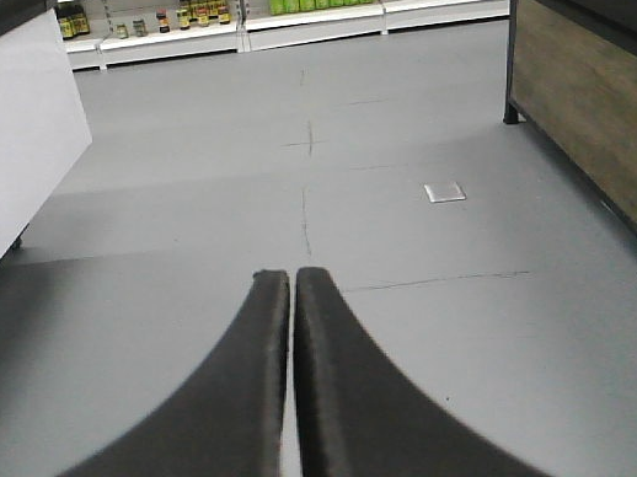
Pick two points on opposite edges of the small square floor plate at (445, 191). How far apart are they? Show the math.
Actual size ~ 11.5 cm
Endpoints: (427, 193), (463, 190)
Apparent size = sqrt((463 - 427)**2 + (193 - 190)**2) = 36 px
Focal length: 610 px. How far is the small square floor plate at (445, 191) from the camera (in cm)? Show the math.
Depth = focal length * actual size / apparent size = 610 * 11.5 / 36 = 194.9 cm
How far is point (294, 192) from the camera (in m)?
2.151
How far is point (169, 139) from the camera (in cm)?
274.4
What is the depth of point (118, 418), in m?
1.332
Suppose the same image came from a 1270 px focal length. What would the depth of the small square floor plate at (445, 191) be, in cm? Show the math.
Depth = focal length * actual size / apparent size = 1270 * 11.5 / 36 = 405.7 cm
